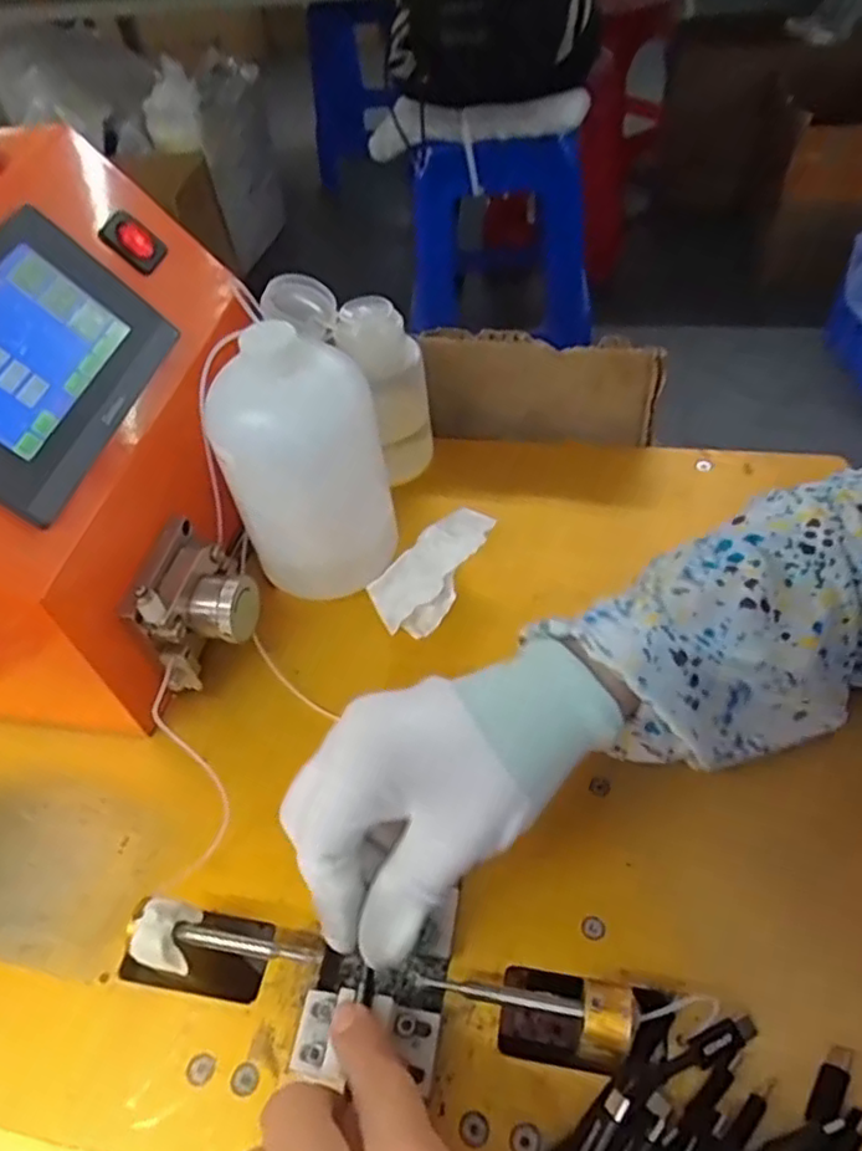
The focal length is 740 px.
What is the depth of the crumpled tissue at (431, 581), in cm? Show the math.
Edges: (384, 627), (493, 518)
Real span ~ 8.5 cm
Span in the image = sqrt((493 - 384)**2 + (627 - 518)**2) = 154 px
Distance from the camera = focal length * real span / span in the image = 740 * 8.5 / 154 = 40.8 cm
